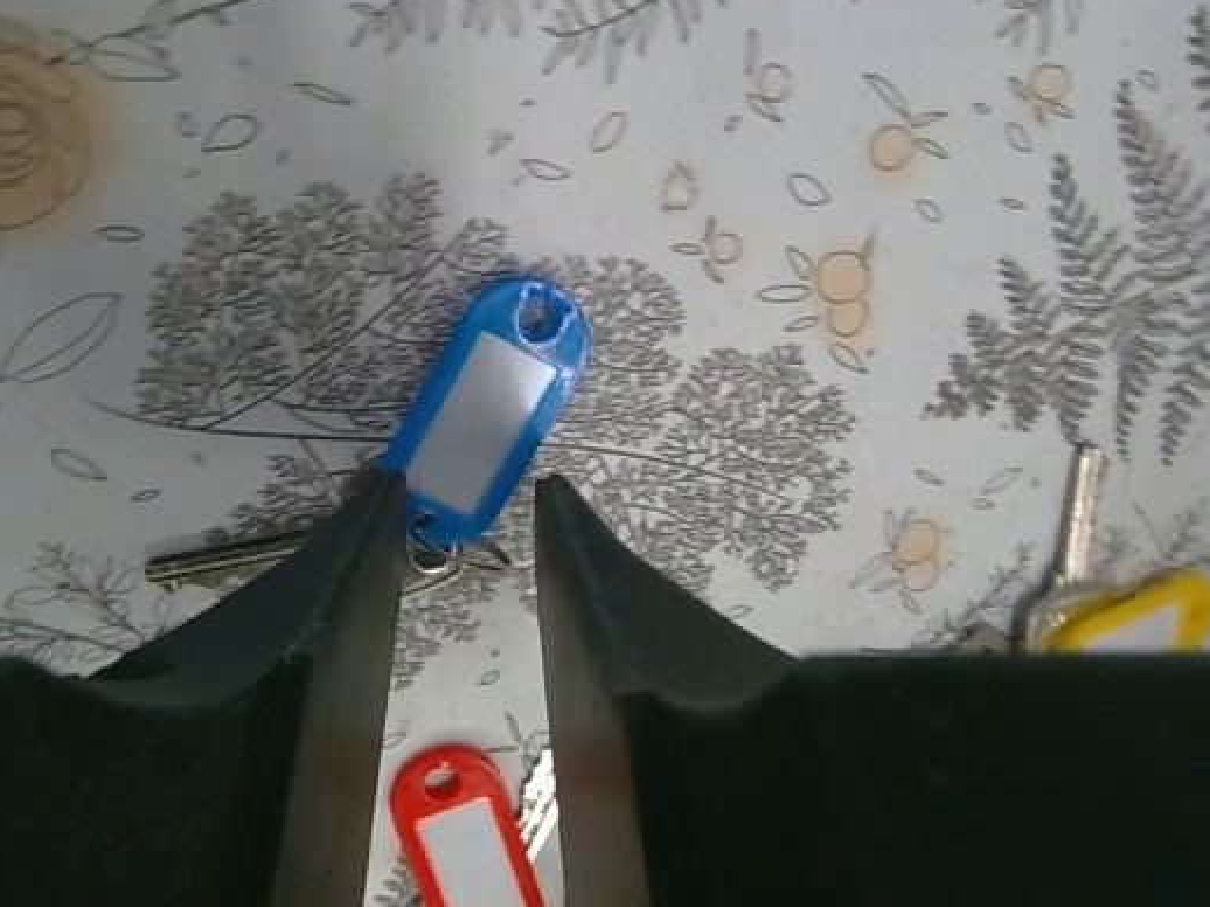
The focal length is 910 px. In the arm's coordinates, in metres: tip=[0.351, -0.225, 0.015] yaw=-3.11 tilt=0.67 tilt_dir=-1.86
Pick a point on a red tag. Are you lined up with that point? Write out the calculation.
Red tag: pixel (451, 809)
Spot straight below the gripper: (460, 484)
Error right in the image ≈ -0.001 m
Error up in the image ≈ -0.067 m
Image right, in the arm's axes = (cos(yaw), sin(yaw)) = (cos(-3.11), sin(-3.11)) = (-1.000, -0.032)
Image up, in the arm's axes = (-sin(yaw), cos(yaw)) = (0.032, -1.000)
Move = error right × image right + error up × image up = -0.001 × (-1.000, -0.032) + (-0.067) × (0.032, -1.000) = (-0.001, 0.067) m
Target = tip + move = (0.351, -0.225) + (-0.001, 0.067) = (0.350, -0.158) m
Distance to move = √((-0.001)² + 0.067²) = 0.067 m
Lined up (within 0.02 m)? 0.067 ≥ 0.02, so no
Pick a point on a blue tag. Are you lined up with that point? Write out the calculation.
Blue tag: pixel (494, 393)
Spot straight below the gripper: (460, 484)
Error right in the image ≈ 0.006 m
Error up in the image ≈ 0.015 m
Image right, in the arm's axes = (cos(yaw), sin(yaw)) = (cos(-3.11), sin(-3.11)) = (-1.000, -0.032)
Image up, in the arm's axes = (-sin(yaw), cos(yaw)) = (0.032, -1.000)
Move = error right × image right + error up × image up = 0.006 × (-1.000, -0.032) + 0.015 × (0.032, -1.000) = (-0.006, -0.015) m
Target = tip + move = (0.351, -0.225) + (-0.006, -0.015) = (0.345, -0.240) m
Distance to move = √((-0.006)² + (-0.015)²) = 0.016 m
Lined up (within 0.02 m)? 0.016 < 0.02, so yes
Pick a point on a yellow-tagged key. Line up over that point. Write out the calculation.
Yellow-tagged key: pixel (1169, 615)
Spot straight below the gripper: (460, 484)
Error right in the image ≈ 0.164 m
Error up in the image ≈ -0.047 m
Image right, in the arm's axes = (cos(yaw), sin(yaw)) = (cos(-3.11), sin(-3.11)) = (-1.000, -0.032)
Image up, in the arm's axes = (-sin(yaw), cos(yaw)) = (0.032, -1.000)
Move = error right × image right + error up × image up = 0.164 × (-1.000, -0.032) + (-0.047) × (0.032, -1.000) = (-0.166, 0.042) m
Target = tip + move = (0.351, -0.225) + (-0.166, 0.042) = (0.185, -0.183) m
Distance to move = √((-0.166)² + 0.042²) = 0.171 m
Lined up already (within 0.02 m)? 0.171 ≥ 0.02, so no
